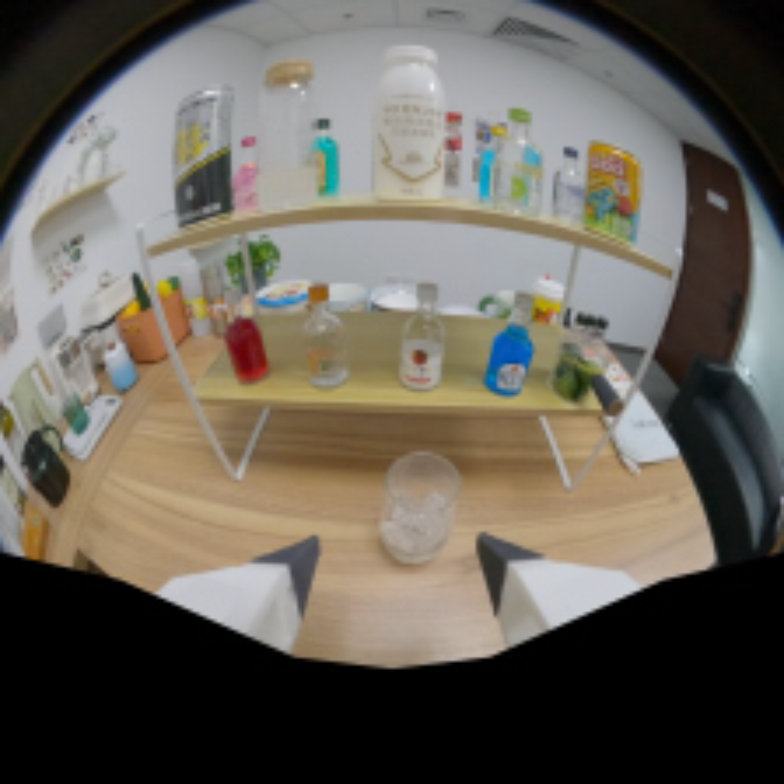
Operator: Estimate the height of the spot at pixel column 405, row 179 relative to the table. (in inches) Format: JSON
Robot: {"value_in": 13.6}
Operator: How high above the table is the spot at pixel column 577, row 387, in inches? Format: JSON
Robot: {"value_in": 7.0}
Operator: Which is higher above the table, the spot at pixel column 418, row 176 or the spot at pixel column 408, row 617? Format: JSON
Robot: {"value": "spot at pixel column 418, row 176"}
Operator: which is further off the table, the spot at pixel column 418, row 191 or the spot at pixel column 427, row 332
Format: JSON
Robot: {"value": "spot at pixel column 418, row 191"}
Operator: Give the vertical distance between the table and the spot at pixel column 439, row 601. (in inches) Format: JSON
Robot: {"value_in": 0.0}
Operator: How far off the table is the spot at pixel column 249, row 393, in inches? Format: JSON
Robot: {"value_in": 6.2}
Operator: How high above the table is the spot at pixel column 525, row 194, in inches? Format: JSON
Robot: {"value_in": 13.6}
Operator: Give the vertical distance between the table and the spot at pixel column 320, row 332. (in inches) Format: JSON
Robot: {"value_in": 8.6}
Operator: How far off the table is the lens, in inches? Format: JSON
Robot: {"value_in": 13.5}
